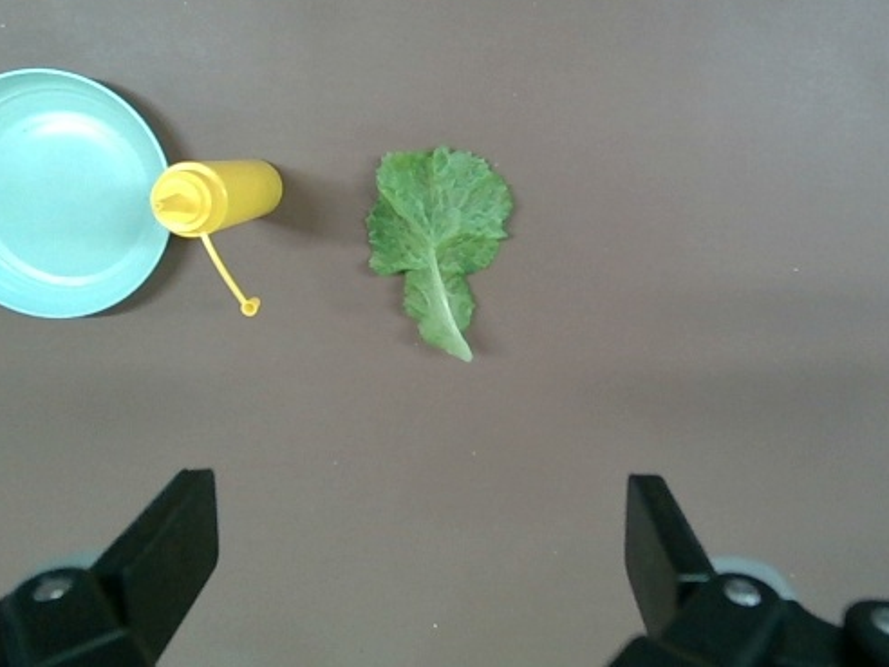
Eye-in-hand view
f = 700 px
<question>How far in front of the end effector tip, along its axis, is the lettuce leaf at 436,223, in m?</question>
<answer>approx. 0.402 m</answer>
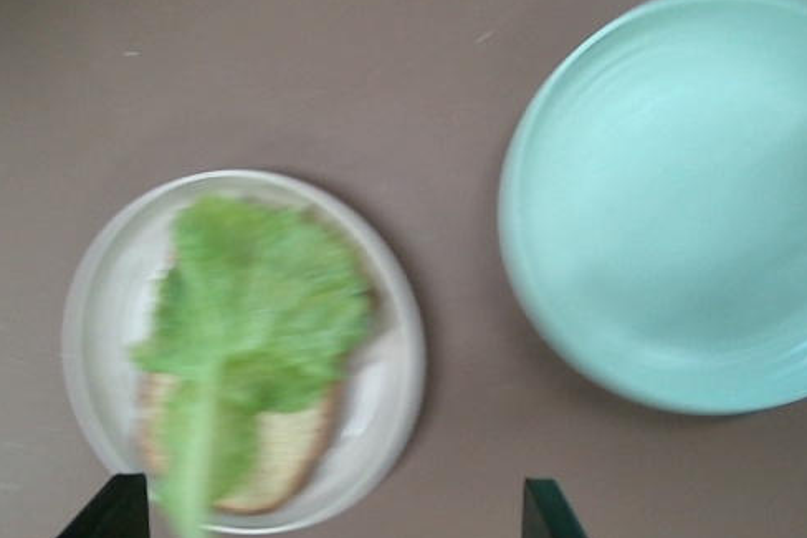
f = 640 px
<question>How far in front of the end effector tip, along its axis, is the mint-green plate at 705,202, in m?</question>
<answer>approx. 0.163 m</answer>
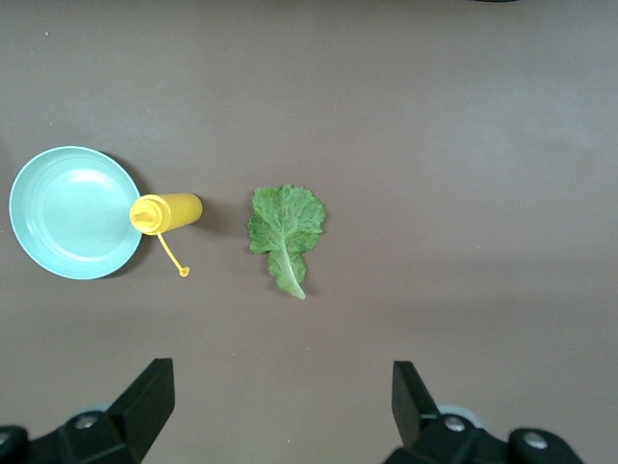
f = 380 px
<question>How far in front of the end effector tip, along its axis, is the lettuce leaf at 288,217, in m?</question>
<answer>approx. 0.403 m</answer>
